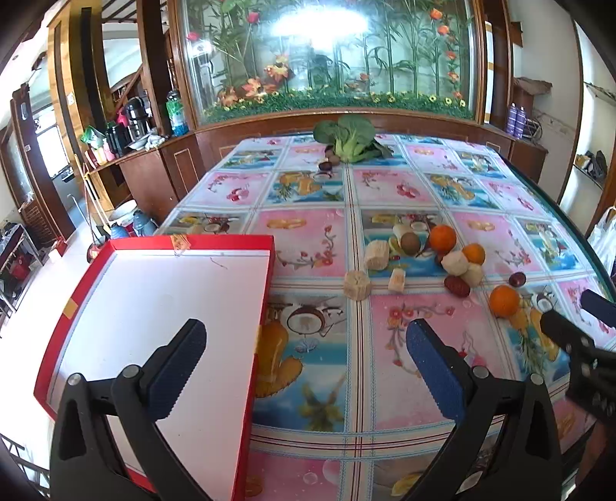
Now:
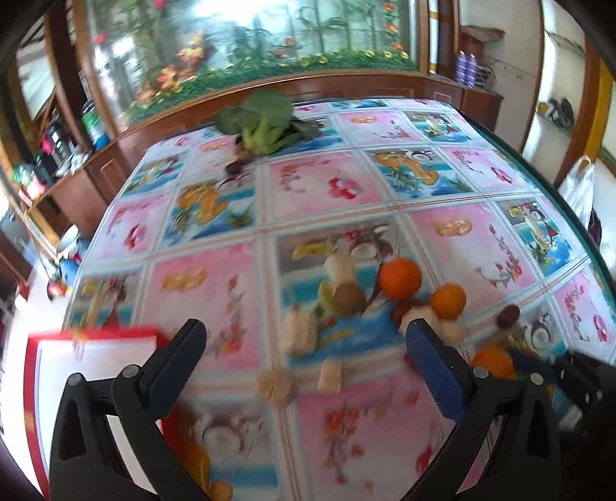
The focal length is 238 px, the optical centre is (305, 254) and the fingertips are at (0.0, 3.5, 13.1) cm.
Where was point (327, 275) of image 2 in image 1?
[394, 234]
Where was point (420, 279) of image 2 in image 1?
[455, 242]
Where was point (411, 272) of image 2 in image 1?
[451, 234]
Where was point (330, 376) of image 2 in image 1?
[398, 275]
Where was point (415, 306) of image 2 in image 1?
[452, 251]
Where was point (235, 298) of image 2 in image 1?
[328, 237]
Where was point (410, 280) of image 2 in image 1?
[449, 238]
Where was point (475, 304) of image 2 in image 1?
[493, 269]
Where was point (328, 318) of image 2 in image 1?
[394, 255]
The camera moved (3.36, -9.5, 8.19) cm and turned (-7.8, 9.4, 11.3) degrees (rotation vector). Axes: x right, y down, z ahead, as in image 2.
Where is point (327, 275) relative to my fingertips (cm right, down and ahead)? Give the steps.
In image 1: (394, 234)
Lens distortion: small
With the camera's turn undone = (394, 234) rotated by (7.8, -9.4, -11.3) degrees = (345, 189)
Shift in y = 189 - 275 = -86 px
Pixels from centre = 189 - 254 = -65 px
Depth = (focal length * move down - pixels from centre * move ahead) / shift = (238 * (-9.5) - (-65) * 8.19) / (-86) = (-2261 - (-532.35)) / (-86) = -1728.65 / (-86) = 20.1 cm
Right of the camera = (x - centre x) * depth / focal length = (327 - 305) * 20.1 / 238 = 1.9 cm
Down from the camera = (y - centre y) * depth / focal length = (275 - 254) * 20.1 / 238 = 1.8 cm
Offset = (right, down, depth) - fingertips = (1.9, 1.8, 20.1) - (0.0, 3.5, 13.1) = (1.9, -1.7, 7.0) cm
Between the fingers? no
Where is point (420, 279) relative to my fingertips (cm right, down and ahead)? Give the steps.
In image 1: (455, 242)
Lens distortion: too large to triangulate
Depth by eye ~ 16.0 cm
Right of the camera ~ 8.5 cm
Down from the camera ~ 1.9 cm
Offset = (right, down, depth) - fingertips = (8.5, 1.9, 16.0) - (0.0, 3.5, 13.1) = (8.5, -1.6, 2.9) cm
Between the fingers? no
